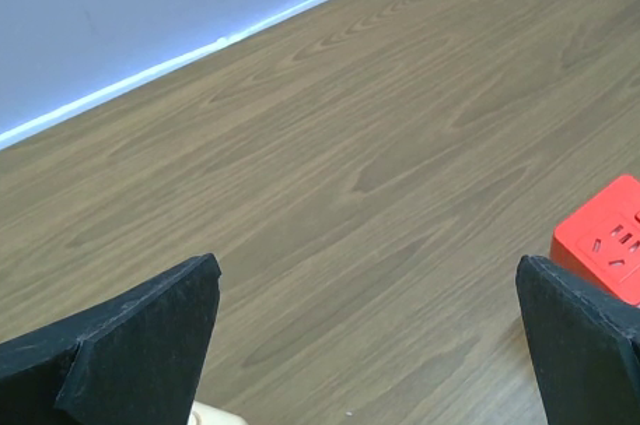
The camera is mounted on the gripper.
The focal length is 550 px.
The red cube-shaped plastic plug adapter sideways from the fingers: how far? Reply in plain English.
The side offset from the fingertips to the red cube-shaped plastic plug adapter works out to 134 mm to the right.
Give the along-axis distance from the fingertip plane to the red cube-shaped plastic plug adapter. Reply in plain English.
The fingertips would draw even with the red cube-shaped plastic plug adapter after a forward move of 88 mm.
